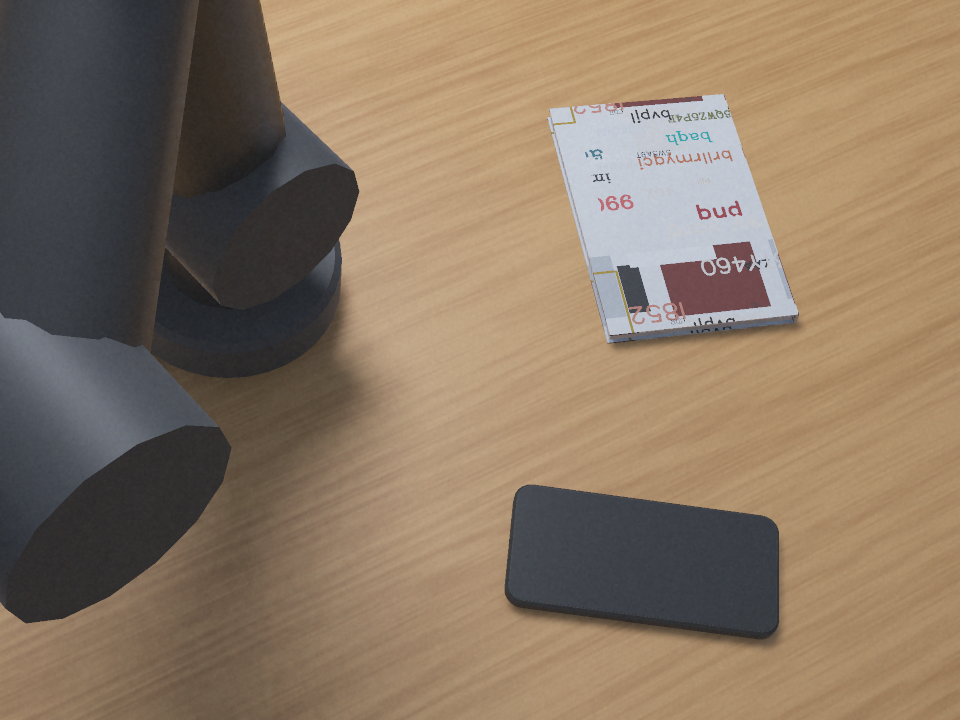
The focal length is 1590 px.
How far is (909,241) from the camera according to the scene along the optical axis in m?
1.01

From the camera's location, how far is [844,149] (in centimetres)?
104.9

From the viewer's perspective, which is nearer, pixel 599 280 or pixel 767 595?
pixel 767 595

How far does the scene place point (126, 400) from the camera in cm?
55.1

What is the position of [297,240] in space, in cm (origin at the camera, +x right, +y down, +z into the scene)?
(-9.7, -6.4, 84.6)

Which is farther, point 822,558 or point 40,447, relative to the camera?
point 822,558

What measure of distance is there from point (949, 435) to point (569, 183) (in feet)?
0.91

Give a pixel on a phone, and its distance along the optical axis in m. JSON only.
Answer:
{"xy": [643, 562], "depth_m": 0.870}

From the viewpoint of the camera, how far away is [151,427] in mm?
547

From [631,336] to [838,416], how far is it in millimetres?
131

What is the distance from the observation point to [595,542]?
0.87m

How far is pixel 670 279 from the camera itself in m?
0.97

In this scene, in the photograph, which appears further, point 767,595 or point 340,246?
point 340,246

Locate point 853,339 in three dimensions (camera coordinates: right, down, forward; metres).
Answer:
(0.228, -0.013, 0.971)

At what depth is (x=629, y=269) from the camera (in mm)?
970

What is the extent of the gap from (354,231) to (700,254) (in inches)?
8.42

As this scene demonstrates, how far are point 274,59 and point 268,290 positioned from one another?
241 mm

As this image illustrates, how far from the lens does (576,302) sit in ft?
3.17
